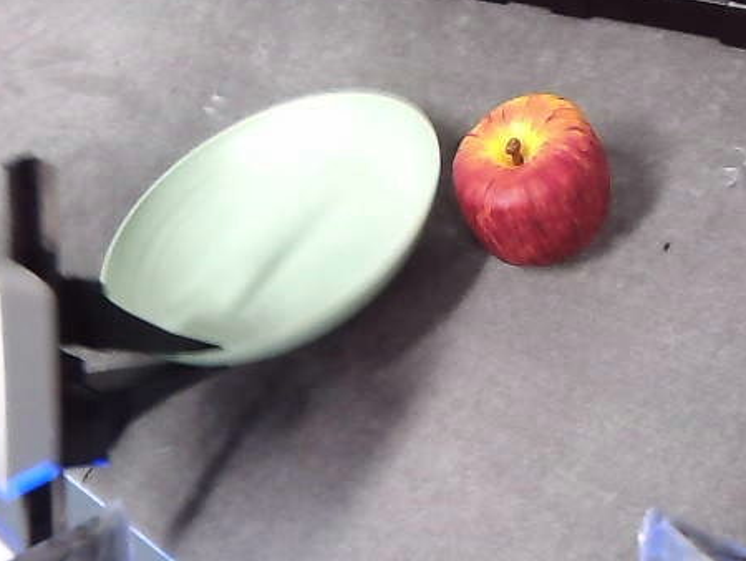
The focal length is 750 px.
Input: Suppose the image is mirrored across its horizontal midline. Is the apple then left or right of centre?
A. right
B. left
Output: A. right
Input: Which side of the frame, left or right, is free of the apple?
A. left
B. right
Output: A. left
